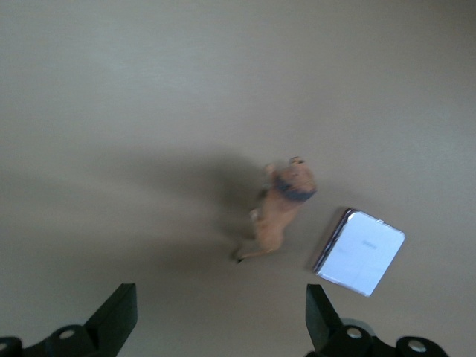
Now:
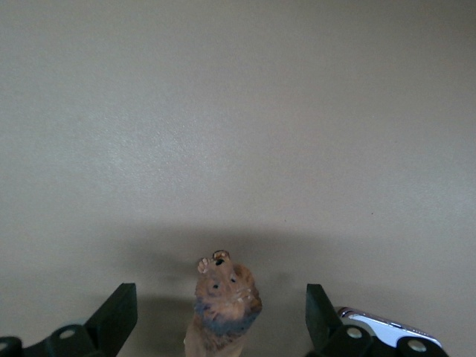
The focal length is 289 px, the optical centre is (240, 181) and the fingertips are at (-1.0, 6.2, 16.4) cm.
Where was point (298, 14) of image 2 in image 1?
out of view
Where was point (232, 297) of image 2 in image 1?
[306, 181]
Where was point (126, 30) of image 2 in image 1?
out of view
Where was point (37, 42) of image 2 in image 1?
out of view
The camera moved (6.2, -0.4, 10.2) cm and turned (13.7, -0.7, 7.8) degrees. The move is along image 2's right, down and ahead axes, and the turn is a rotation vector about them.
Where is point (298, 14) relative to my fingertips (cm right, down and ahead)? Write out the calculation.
Same point in image 1: out of view, so can't triangulate
Depth ≈ 21.4 cm
Right of the camera ≈ 4.4 cm
Down from the camera ≈ -12.5 cm
Offset = (right, down, depth) - fingertips = (4.4, -12.5, 21.4) - (-1.0, 6.2, 16.4) = (5.4, -18.7, 5.0) cm
Would closing now pinch that exact spot? no
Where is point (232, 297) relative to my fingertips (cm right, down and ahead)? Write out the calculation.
Same point in image 1: (306, 181)
Lens distortion: small
Without the rotation = (306, 181) rotated by (-13.7, 0.7, -7.8) degrees = (316, 242)
Disparity in x = 316 - 232 = 84 px
Pixels from centre = 316 - 240 = 76 px
Depth = (focal length · move right - pixels from centre · move ahead) / disparity = (289 · 6.2 - 76 · 10.2) / 84 = (1791.8 - 775.2) / 84 = 1016.6 / 84 = 12.1 cm
Right of the camera = (x - centre x) · depth / focal length = (232 - 240) · 12.1 / 289 = -0.3 cm
Down from the camera = (y - centre y) · depth / focal length = (297 - 181) · 12.1 / 289 = 4.9 cm
Offset = (right, down, depth) - fingertips = (-0.3, 4.9, 12.1) - (-1.0, 6.2, 16.4) = (0.7, -1.3, -4.3) cm
Would closing now pinch that exact spot? maybe
